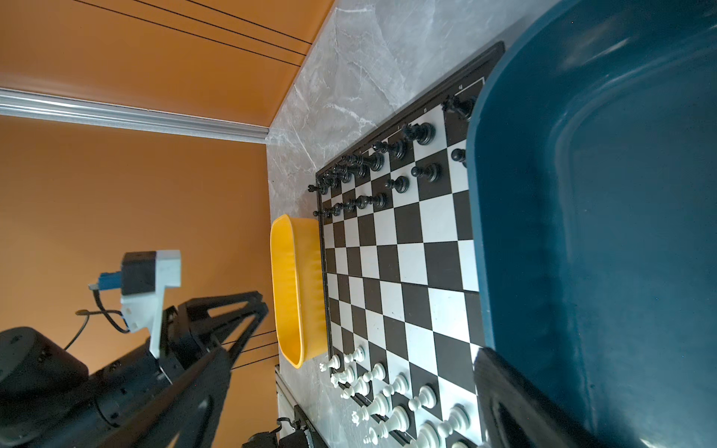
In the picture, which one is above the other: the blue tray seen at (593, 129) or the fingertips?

In the picture, the blue tray seen at (593, 129) is above the fingertips.

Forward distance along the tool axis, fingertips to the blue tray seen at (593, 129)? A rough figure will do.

Around 8cm to go.

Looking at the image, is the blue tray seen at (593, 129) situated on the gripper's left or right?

I'd say right.

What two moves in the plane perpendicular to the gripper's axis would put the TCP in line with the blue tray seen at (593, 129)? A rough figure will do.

The in-plane displacement from the gripper axis to the blue tray seen at (593, 129) amounts to 14cm to the right and 7cm up.

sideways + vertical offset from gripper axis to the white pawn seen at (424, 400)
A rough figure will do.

The alignment correction needed for the white pawn seen at (424, 400) in the end effector's frame is 7cm to the right and 15cm down.

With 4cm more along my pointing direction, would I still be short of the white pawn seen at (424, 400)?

Yes

